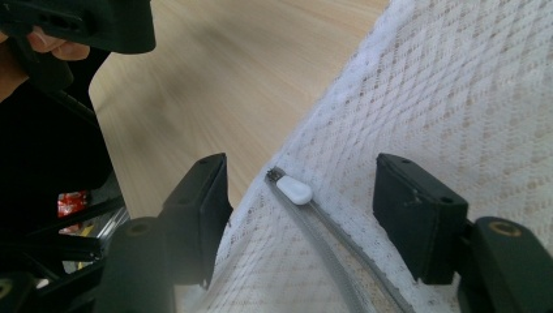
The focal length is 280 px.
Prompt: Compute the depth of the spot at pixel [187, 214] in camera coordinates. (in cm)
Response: Around 6.8cm.

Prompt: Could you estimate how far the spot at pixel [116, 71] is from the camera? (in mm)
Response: Around 317mm.

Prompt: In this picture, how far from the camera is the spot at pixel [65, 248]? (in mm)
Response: Around 1126mm.

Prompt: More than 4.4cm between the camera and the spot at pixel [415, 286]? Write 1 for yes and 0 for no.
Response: 1

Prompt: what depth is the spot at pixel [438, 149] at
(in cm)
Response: Around 11.2cm.

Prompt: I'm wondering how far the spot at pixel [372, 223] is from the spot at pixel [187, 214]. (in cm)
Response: Around 8.1cm.

